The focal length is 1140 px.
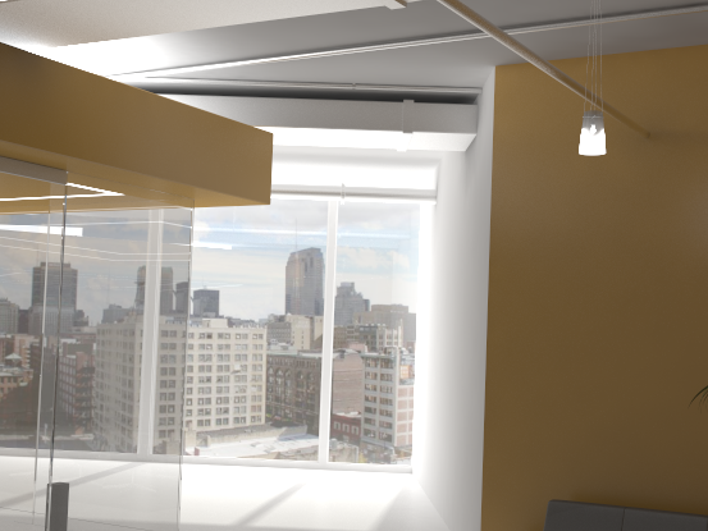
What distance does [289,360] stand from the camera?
18.1 metres

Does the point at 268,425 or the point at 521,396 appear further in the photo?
the point at 268,425

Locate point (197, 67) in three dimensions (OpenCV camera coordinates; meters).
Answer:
(-1.45, -1.84, 10.48)

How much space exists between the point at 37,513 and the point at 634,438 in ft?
16.0

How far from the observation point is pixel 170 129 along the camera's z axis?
9.63m

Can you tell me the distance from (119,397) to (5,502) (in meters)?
1.50

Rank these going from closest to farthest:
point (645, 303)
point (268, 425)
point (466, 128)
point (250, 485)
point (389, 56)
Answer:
point (645, 303)
point (389, 56)
point (466, 128)
point (250, 485)
point (268, 425)

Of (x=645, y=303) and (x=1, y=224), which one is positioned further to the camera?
(x=645, y=303)

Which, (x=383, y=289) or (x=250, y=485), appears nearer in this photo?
(x=250, y=485)

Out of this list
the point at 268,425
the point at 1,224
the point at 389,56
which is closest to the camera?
the point at 1,224

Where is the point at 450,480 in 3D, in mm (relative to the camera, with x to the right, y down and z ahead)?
(1054, 2370, 12547)

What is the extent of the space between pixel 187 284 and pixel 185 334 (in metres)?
0.47

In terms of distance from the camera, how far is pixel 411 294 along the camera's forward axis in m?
18.2

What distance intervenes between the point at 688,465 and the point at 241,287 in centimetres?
1009

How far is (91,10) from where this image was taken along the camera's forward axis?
7.30 m

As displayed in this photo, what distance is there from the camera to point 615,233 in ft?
31.6

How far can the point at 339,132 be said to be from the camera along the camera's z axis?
11.5m

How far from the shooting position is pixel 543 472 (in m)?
9.73

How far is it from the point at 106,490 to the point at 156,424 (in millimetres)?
843

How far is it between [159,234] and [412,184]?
26.0 feet

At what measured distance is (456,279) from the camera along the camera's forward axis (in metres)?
12.7

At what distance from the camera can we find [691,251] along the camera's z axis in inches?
366

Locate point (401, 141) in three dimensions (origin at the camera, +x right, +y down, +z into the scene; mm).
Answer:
(485, -1283, 11804)
